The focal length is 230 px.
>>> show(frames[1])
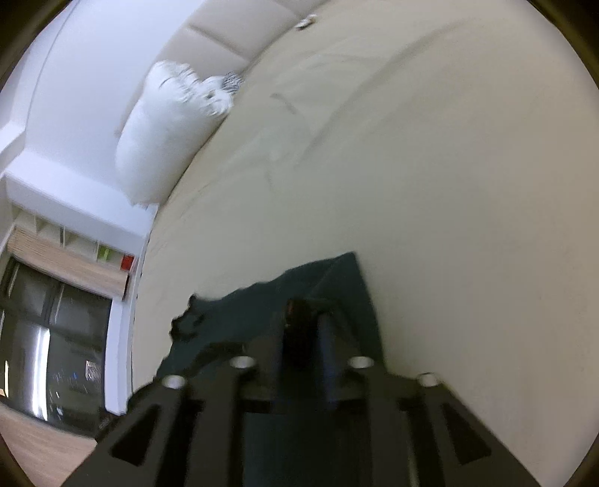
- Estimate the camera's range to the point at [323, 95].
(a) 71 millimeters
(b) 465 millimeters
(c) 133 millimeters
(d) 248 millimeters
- d
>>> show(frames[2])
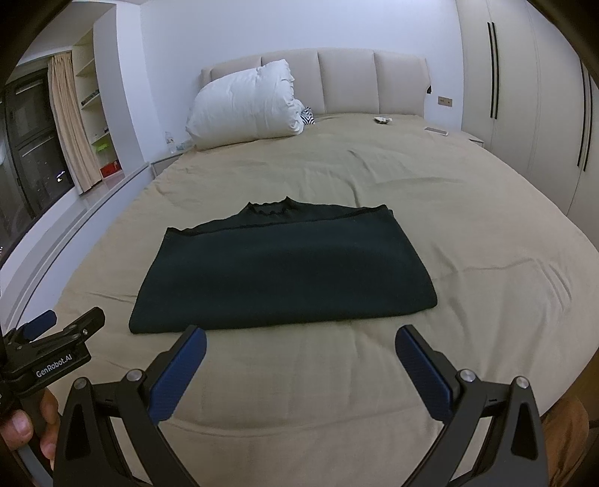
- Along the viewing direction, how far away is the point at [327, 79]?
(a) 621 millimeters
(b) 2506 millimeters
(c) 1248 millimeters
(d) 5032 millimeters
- c
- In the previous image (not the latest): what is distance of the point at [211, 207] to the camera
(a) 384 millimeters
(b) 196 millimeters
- a
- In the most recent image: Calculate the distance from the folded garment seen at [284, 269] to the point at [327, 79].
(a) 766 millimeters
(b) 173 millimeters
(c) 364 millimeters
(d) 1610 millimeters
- d
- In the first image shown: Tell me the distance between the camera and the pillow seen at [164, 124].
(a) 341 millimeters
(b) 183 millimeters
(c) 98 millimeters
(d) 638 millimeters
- d
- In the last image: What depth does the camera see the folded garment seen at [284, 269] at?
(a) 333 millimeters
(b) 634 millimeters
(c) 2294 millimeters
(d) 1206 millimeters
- a
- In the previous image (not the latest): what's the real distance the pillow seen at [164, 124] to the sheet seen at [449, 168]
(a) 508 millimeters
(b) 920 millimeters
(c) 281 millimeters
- b
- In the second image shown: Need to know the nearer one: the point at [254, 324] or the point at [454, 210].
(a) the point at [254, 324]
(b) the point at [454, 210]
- a
